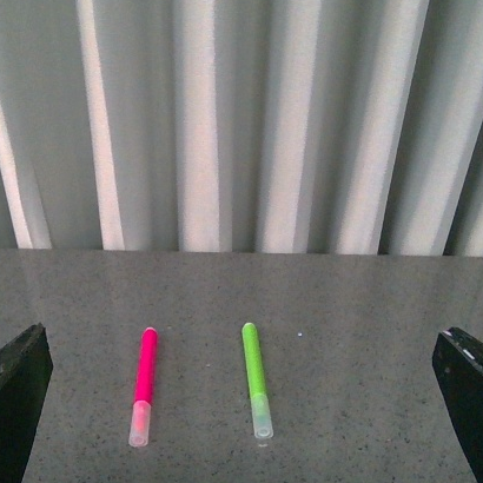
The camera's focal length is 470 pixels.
Please say if the bright pink marker is on the left or right of the tool. Use a full sentence.
The side of the gripper that the bright pink marker is on is the left.

If we only count the gripper's forward direction, how far is the bright pink marker from the fingertips? [millimeters] Use a full sentence.
Looking down the gripper's axis, the fingertips are behind the bright pink marker by 246 mm.

